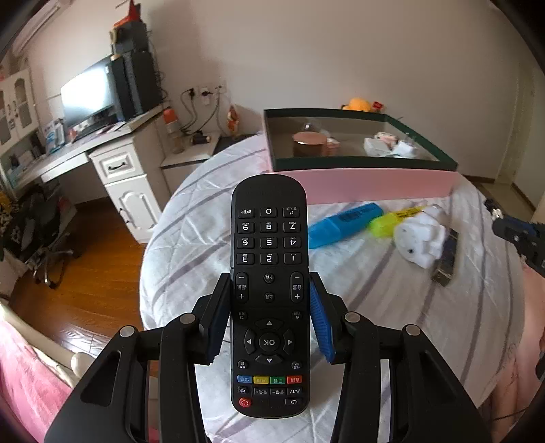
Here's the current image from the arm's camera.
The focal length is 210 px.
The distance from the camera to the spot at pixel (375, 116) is 14.5 in.
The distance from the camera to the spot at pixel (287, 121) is 14.8 in.
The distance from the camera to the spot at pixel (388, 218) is 7.5 in.
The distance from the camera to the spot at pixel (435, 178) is 8.4 in.
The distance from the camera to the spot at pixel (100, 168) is 30.2 in.
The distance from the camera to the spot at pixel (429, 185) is 8.8 in.
